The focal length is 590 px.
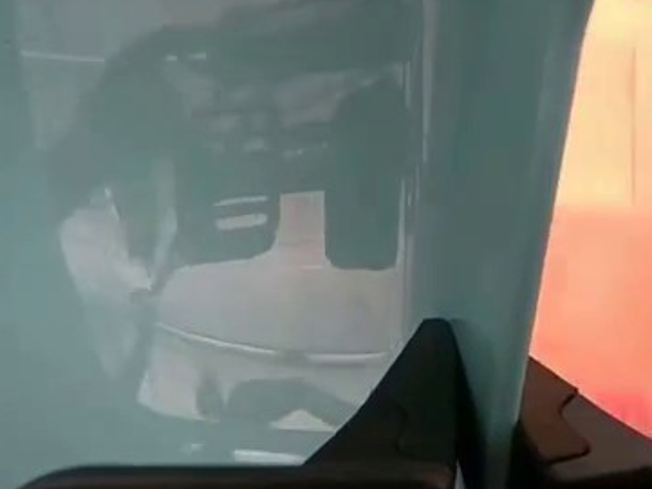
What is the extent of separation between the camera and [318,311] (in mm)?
193

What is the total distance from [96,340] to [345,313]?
82 millimetres

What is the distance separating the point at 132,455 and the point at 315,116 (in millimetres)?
128

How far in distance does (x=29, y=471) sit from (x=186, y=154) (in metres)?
0.118

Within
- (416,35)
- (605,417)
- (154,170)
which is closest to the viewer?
(605,417)

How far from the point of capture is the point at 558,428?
63 millimetres

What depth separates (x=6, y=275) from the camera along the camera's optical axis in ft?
0.654

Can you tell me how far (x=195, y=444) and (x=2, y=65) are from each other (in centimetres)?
13.3

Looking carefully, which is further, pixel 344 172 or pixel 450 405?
pixel 344 172

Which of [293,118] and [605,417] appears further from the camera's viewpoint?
[293,118]

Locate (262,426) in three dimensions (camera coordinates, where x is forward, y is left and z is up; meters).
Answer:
(0.200, 0.021, -0.061)

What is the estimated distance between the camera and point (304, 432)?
19.8cm

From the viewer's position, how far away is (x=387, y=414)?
0.226ft

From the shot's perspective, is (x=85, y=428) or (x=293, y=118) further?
(x=85, y=428)

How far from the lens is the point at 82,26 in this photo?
0.183 meters

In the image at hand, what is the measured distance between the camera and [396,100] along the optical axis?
17.6cm

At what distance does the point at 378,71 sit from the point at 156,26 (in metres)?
0.067

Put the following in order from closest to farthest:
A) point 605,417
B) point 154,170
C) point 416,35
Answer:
point 605,417 → point 416,35 → point 154,170

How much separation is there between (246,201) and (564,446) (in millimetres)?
144

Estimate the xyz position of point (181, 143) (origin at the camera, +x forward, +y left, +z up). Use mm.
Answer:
(188, 44, 31)

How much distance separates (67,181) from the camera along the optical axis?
7.64 inches

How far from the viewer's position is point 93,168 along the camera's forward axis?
193 millimetres

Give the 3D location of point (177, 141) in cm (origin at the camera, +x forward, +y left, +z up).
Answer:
(18.8, 4.5, 3.2)
